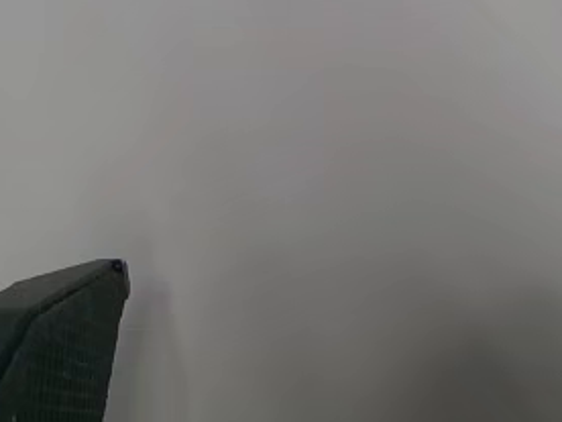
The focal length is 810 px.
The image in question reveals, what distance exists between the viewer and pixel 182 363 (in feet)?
0.351

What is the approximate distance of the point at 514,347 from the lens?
0.348 feet

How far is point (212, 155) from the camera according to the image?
0.125m

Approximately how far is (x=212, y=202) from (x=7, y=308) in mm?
47

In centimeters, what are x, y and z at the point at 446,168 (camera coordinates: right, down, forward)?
(2.5, -0.6, 11.9)

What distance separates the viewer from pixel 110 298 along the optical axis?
93 mm

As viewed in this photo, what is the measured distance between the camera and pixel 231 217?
0.117m

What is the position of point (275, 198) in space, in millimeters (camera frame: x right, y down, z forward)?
(-1, -2, 118)

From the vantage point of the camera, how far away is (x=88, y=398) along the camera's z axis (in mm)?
86

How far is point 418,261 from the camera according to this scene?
0.358ft

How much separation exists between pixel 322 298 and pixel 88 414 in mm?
35

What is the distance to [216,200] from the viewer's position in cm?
11.9

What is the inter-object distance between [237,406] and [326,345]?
0.014 m

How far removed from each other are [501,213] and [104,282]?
5.6cm

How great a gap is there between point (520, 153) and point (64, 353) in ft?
0.241

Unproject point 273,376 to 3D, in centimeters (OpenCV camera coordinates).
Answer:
(-0.1, 2.1, 10.5)

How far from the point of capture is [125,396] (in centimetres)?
10.6
